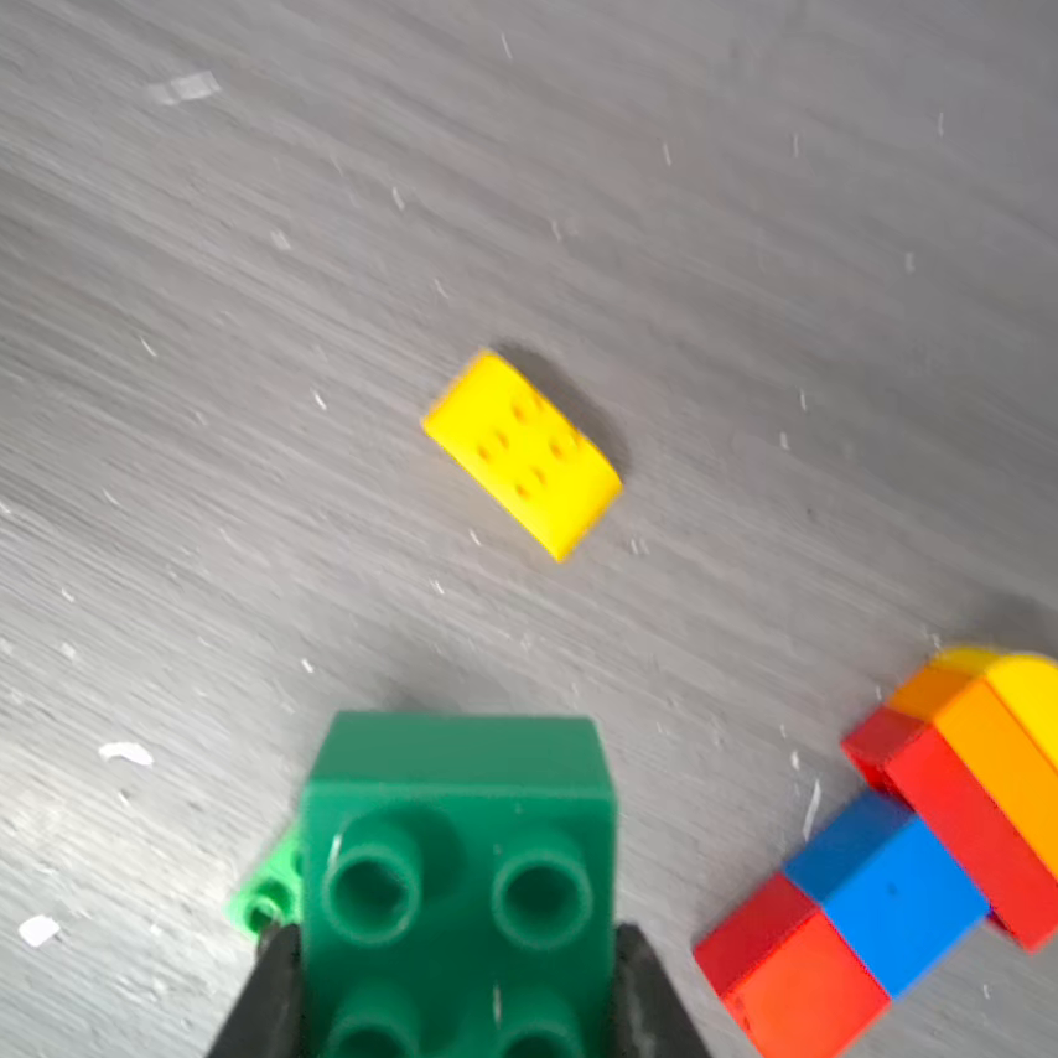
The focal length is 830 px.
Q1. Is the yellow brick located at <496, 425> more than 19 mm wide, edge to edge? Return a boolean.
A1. true

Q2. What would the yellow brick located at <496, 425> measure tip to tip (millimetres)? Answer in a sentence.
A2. The estimate for the length of the yellow brick located at <496, 425> is 60 mm.

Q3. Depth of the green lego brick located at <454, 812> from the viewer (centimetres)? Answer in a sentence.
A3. From where the picture was taken, the green lego brick located at <454, 812> is about 8.1 cm away.

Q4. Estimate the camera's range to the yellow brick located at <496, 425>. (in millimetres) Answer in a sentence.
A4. From the viewpoint of this photo, the yellow brick located at <496, 425> is 260 mm away.

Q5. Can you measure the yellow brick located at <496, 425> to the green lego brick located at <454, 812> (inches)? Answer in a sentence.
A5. Between the yellow brick located at <496, 425> and the green lego brick located at <454, 812>, the distance is 7.3 in.

